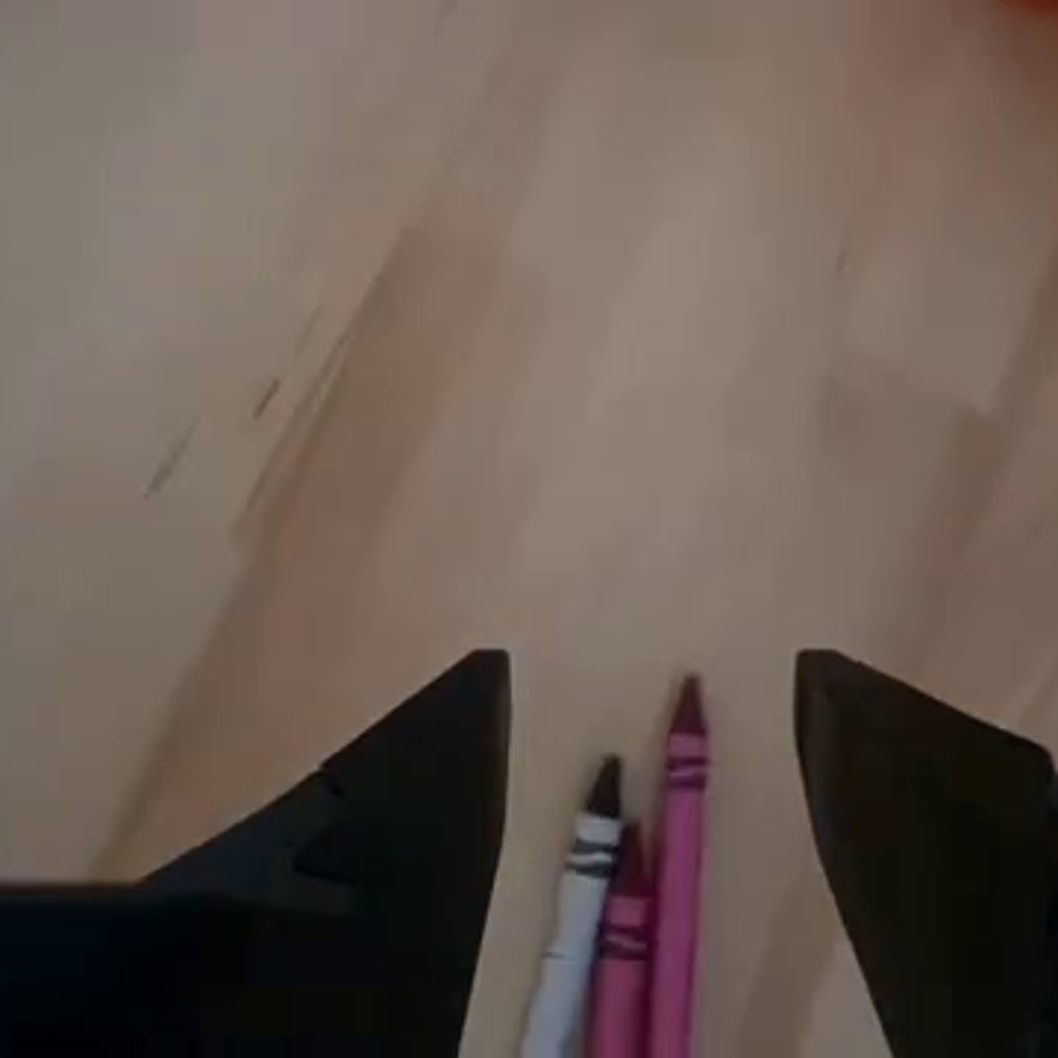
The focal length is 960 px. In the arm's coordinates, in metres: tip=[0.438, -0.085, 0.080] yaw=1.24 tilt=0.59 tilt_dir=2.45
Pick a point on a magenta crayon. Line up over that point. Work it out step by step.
Magenta crayon: pixel (683, 792)
Spot straight below the gripper: (544, 714)
Error right in the picture ≈ 0.025 m
Error up in the picture ≈ -0.015 m
Picture right, in the arm's axes = (cos(yaw), sin(yaw)) = (cos(1.24), sin(1.24)) = (0.325, 0.946)
Picture up, in the arm's axes = (-sin(yaw), cos(yaw)) = (-0.946, 0.325)
Move = error right × picture right + error up × picture up = 0.025 × (0.325, 0.946) + (-0.015) × (-0.946, 0.325) = (0.022, 0.019) m
Target = tip + move = (0.438, -0.085) + (0.022, 0.019) = (0.460, -0.066) m
Length of the move = √(0.022² + 0.019²) = 0.029 m
Already lined up (within 0.02 m)? 0.029 ≥ 0.02, so no
